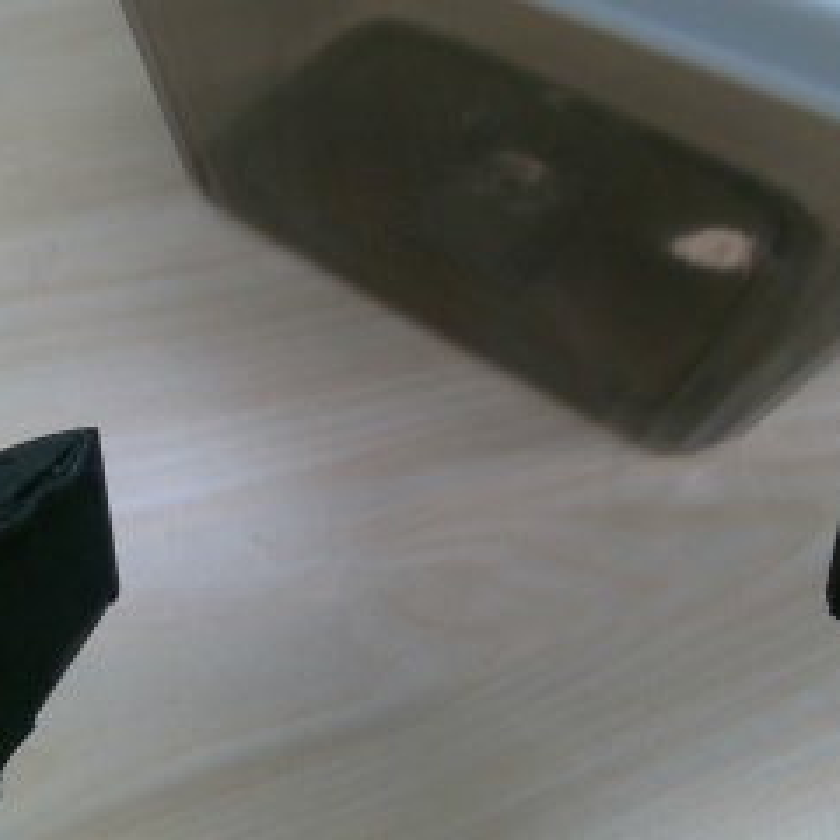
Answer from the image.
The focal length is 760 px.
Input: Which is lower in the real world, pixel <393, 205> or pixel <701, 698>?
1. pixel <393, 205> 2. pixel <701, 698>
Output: 2
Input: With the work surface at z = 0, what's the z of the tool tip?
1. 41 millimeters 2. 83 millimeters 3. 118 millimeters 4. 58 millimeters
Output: 2
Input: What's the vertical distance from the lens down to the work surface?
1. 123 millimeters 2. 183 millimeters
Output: 2
